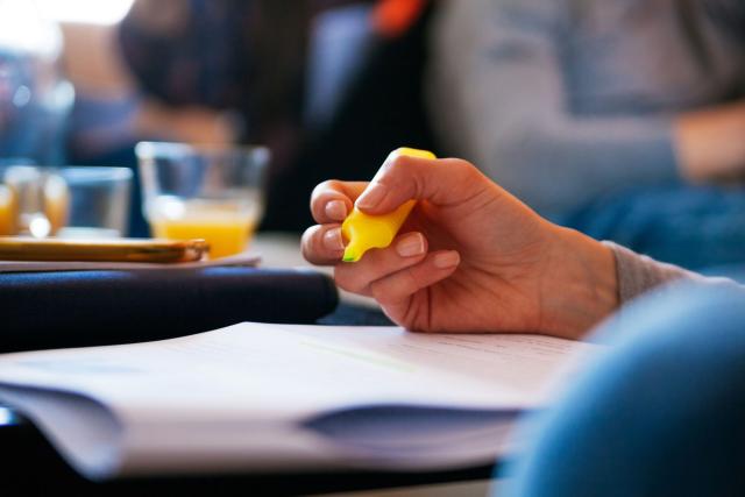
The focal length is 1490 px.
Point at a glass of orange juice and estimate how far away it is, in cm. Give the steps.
Location: (204, 192)
Opposite edges: (140, 175), (263, 208)
Size in pixels = √((263 - 140)² + (208 - 175)²) = 127 px
Actual size ≈ 8.5 cm
Depth = focal length × actual size / size in pixels = 1490 × 8.5 / 127 = 99.7 cm
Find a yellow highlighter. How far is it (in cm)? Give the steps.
Location: (376, 225)
Opposite edges: (346, 261), (430, 151)
Size in pixels = √((430 - 346)² + (261 - 151)²) = 138 px
Actual size ≈ 6.1 cm
Depth = focal length × actual size / size in pixels = 1490 × 6.1 / 138 = 65.9 cm
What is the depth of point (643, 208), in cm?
126.0
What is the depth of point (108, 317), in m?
0.637
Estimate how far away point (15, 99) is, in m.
1.029
